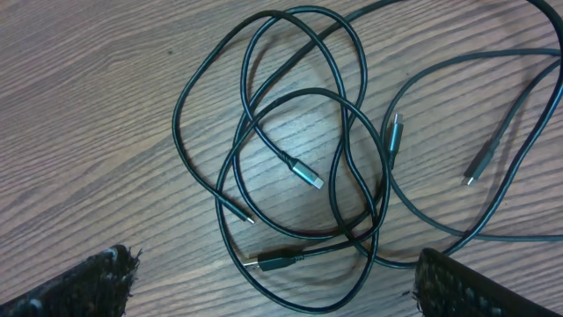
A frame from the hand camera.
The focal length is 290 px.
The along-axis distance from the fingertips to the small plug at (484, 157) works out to 5 inches.
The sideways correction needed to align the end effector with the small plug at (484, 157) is 6 inches to the right.
